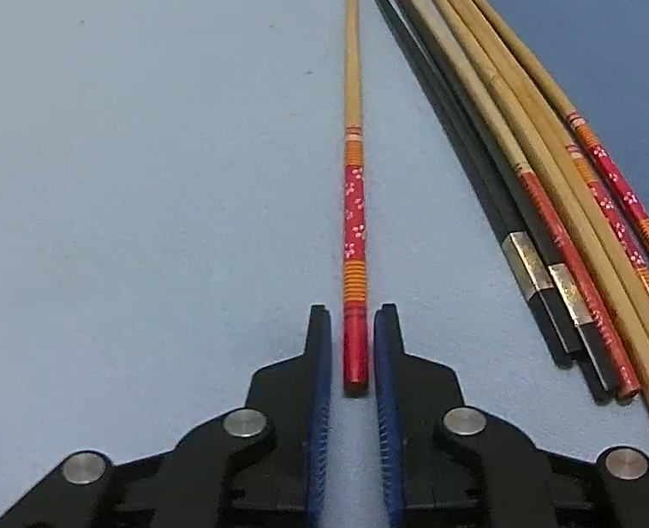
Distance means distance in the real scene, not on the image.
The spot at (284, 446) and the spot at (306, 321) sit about 5.6 cm from each other.
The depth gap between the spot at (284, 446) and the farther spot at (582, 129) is 9.5 cm.
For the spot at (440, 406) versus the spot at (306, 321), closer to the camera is the spot at (440, 406).
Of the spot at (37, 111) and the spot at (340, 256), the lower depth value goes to the spot at (340, 256).
